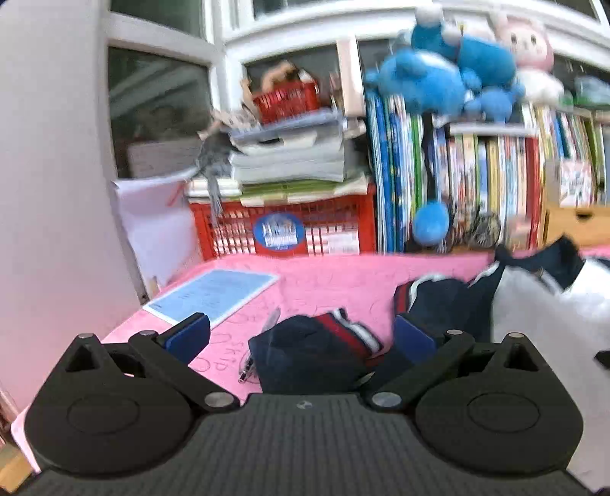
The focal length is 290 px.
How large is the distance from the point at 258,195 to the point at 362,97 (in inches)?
9.75

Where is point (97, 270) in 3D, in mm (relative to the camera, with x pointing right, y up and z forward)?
(-310, -33, 346)

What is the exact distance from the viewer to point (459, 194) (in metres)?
0.480

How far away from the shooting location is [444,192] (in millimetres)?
481

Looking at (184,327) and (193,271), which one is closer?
(184,327)

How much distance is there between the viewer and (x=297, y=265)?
502 mm

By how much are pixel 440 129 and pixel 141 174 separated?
0.556 meters

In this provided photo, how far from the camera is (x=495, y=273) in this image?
326mm

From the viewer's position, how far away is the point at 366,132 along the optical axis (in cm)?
45.9

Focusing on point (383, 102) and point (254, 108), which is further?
point (254, 108)

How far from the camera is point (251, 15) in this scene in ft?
2.015

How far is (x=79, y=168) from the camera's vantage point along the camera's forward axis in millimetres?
306

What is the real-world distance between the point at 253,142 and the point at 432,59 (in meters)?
0.375

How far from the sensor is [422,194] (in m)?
0.478

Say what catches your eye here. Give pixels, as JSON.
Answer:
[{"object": "striped cuff", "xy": [344, 335]}, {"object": "pen", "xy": [248, 368]}]

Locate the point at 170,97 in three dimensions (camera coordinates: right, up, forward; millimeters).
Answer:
(-298, 337, 524)

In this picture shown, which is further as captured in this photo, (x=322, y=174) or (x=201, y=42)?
(x=201, y=42)

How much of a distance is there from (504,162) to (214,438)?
60.0 cm
